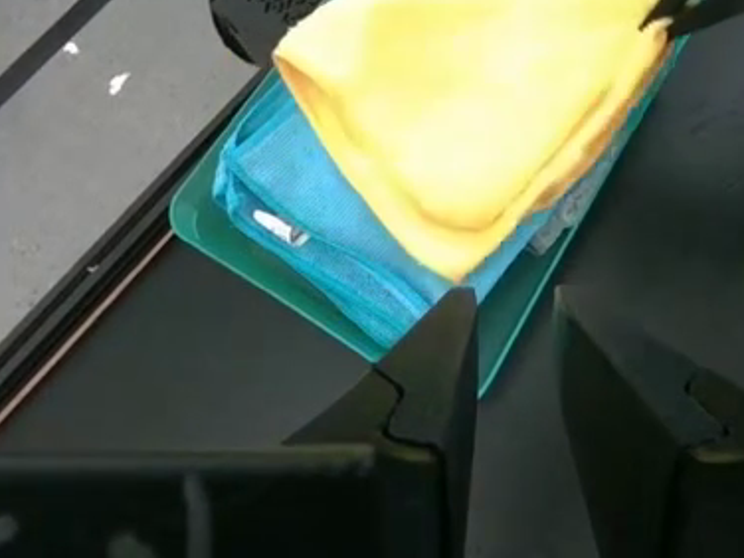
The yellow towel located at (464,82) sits 22.5 cm from the gripper's fingertips.
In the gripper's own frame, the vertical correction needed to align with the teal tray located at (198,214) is 6.1 cm down.
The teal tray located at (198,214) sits 26.4 cm from the gripper's fingertips.
